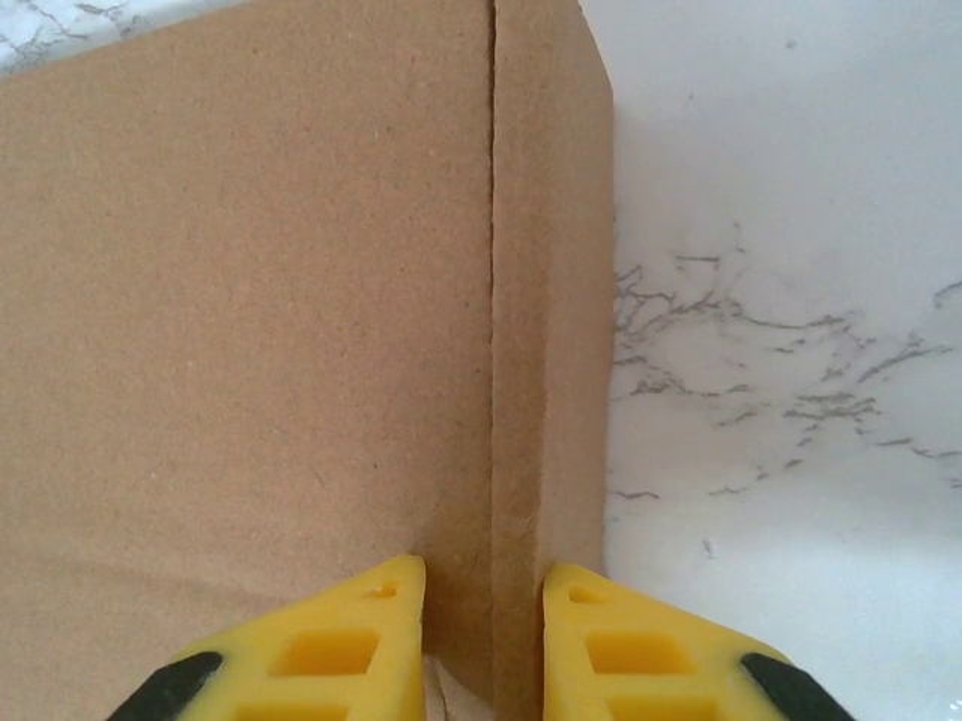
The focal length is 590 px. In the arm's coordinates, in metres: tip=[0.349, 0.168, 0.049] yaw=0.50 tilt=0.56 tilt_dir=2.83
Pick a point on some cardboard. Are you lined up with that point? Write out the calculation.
Cardboard: at (305, 229)
Where the gripper would land: (484, 593)
Offset right in the picture ≈ -0.033 m
Offset up in the picture ≈ 0.059 m
Picture right, in the arm's axes = (cos(yaw), sin(yaw)) = (cos(0.50), sin(0.50)) = (0.878, 0.479)
Picture up, in the arm's axes = (-sin(yaw), cos(yaw)) = (-0.479, 0.878)
Move = offset right × picture right + offset up × picture up = -0.033 × (0.878, 0.479) + 0.059 × (-0.479, 0.878) = (-0.057, 0.036) m
Target = tip + move = (0.349, 0.168) + (-0.057, 0.036) = (0.292, 0.204) m
Distance to move = √((-0.057)² + 0.036²) = 0.067 m
Lined up (within 0.02 m)? 0.067 ≥ 0.02, so no
